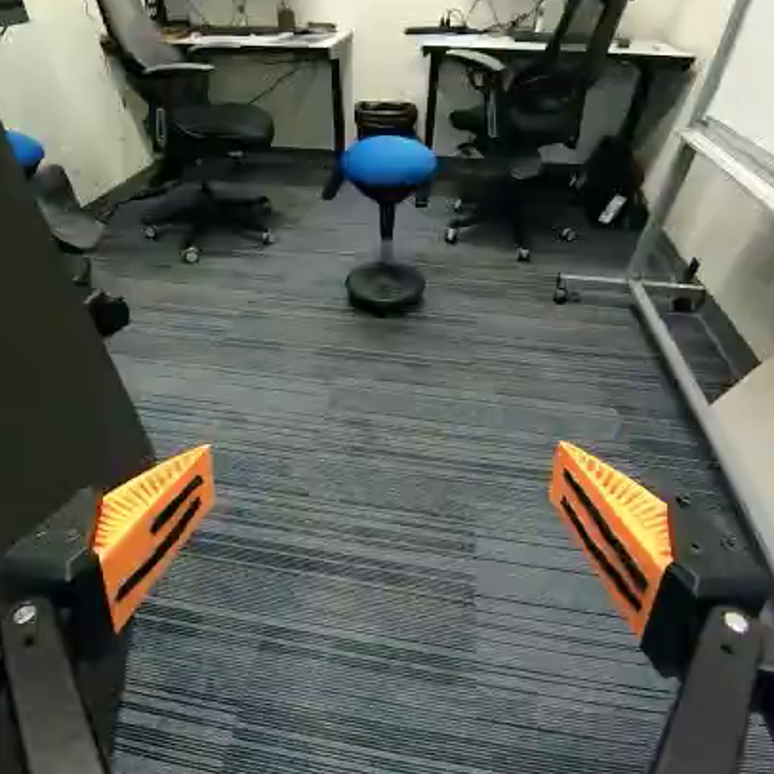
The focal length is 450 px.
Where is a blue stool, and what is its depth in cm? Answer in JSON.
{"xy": [386, 170], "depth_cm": 141.8}
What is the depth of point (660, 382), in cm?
150.3
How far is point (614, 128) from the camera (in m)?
2.617
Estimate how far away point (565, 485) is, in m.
0.171
